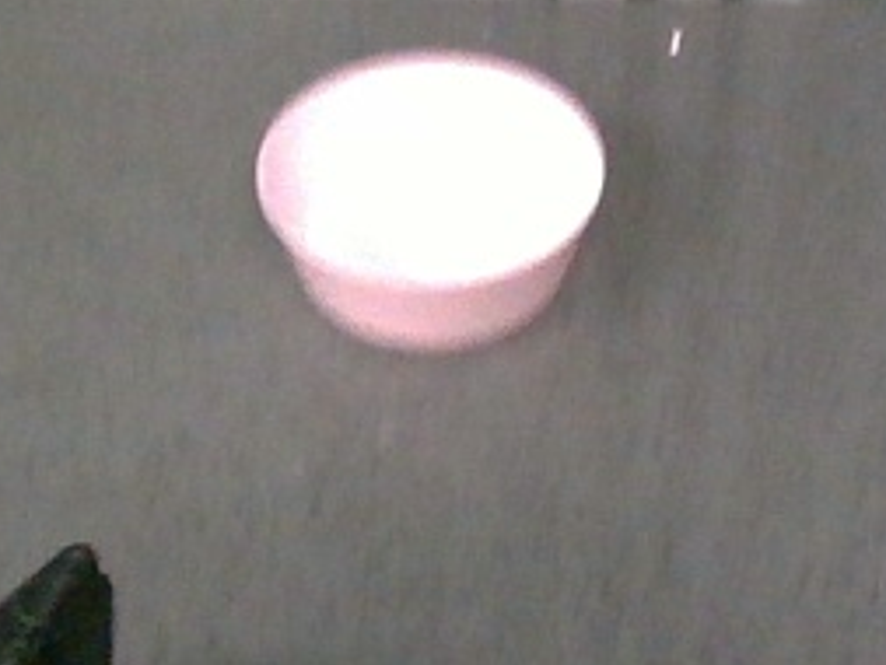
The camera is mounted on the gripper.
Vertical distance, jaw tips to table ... 264mm
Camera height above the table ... 350mm
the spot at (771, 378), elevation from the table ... 0mm
